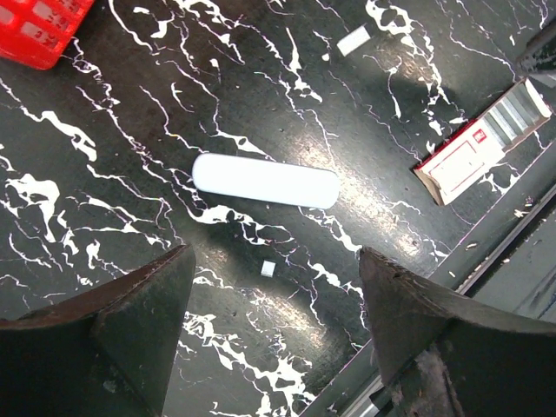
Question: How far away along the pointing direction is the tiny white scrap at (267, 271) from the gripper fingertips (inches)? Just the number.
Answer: 2.6

